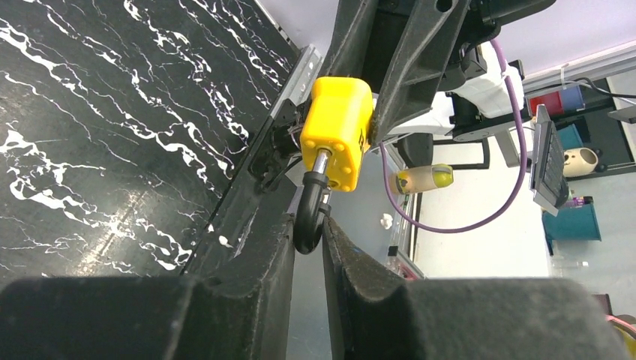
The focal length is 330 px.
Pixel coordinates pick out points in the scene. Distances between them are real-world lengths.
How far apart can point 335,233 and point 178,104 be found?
1.494ft

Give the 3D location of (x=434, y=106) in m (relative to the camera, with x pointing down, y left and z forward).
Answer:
(-0.126, -0.200, 0.528)

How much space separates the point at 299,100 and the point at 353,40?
55.3 centimetres

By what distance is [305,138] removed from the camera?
13.5 cm

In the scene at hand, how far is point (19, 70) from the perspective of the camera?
353 millimetres

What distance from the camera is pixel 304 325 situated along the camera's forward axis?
2.013 ft

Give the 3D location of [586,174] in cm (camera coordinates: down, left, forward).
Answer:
(-6.6, -208.4, 242.7)

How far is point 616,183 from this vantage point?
7.644ft

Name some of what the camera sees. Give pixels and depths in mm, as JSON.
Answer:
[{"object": "black shackle", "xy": [312, 196], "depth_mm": 128}]

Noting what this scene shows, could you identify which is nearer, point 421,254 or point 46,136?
point 46,136

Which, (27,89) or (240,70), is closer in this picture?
(27,89)

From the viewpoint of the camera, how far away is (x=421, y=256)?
266.9 cm

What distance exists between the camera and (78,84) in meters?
0.394

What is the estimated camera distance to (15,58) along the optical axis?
1.158 feet

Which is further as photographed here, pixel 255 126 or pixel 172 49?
pixel 255 126

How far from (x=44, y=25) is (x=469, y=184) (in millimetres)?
2878

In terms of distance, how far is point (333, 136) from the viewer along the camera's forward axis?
0.433 ft

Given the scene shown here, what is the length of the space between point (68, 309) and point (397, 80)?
159 millimetres
